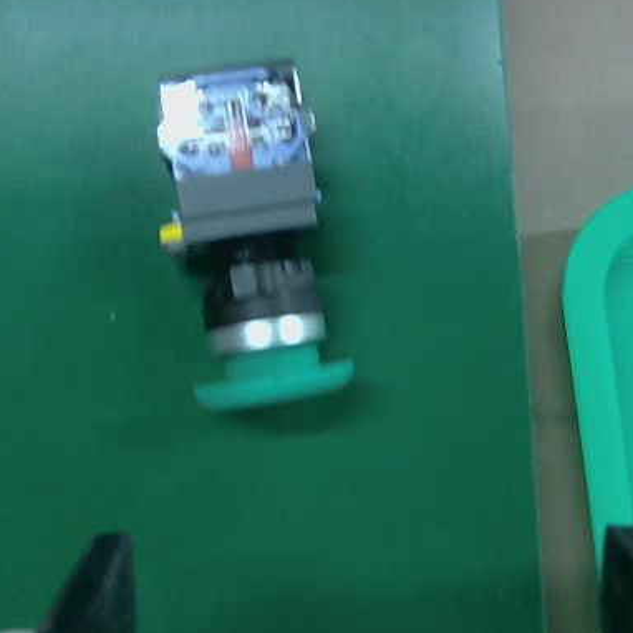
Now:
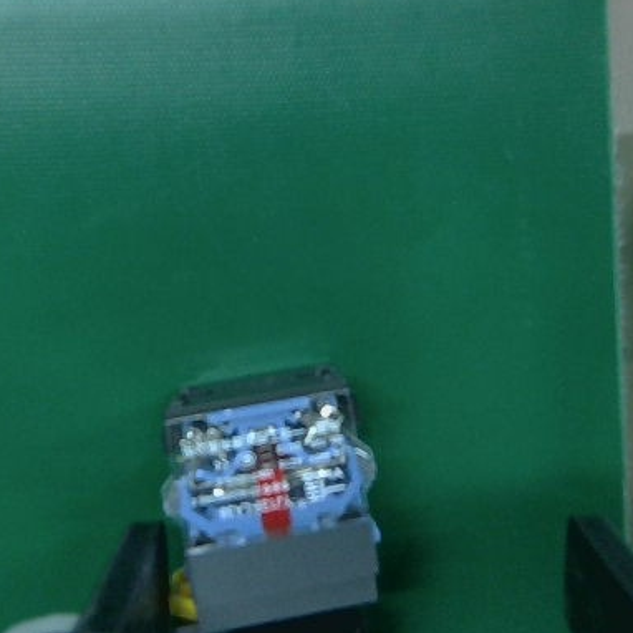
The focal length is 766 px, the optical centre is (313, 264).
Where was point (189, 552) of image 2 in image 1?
moved
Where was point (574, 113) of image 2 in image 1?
[479, 226]
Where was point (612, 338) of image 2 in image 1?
[510, 402]
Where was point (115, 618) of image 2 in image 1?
on the gripper
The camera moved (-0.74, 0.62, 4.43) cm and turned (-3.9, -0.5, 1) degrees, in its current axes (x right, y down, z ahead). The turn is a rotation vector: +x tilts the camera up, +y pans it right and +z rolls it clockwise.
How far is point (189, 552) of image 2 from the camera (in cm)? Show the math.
Same point in image 1: it moved, so can't triangulate
Depth by eye: about 13.6 cm
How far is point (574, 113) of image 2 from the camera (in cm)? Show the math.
Same point in image 1: (479, 226)
Lens distortion: small
With the camera's turn undone = (479, 226) rotated by (3.9, 0.5, -1) degrees = (486, 170)
Parallax in x = 486 - 574 = -88 px
Pixels from centre = 486 - 313 = 173 px
Depth = (focal length * move right - pixels from centre * move ahead) / parallax = (766 * (-0.74) - 173 * 4.43) / (-88) = (-566.84 - 766.39) / (-88) = -1333.23 / (-88) = 15.2 cm
